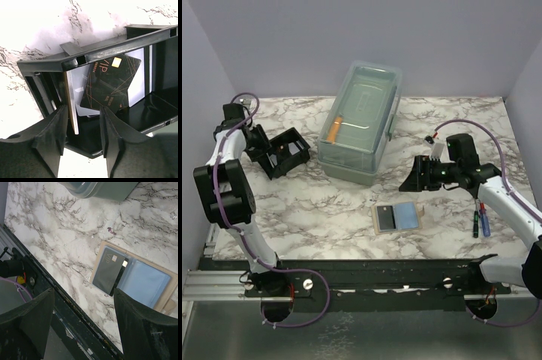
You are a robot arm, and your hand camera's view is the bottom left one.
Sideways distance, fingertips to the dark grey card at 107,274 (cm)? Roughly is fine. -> Just about 4 centimetres to the right.
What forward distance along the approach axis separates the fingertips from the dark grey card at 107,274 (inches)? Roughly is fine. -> About 4 inches along the axis.
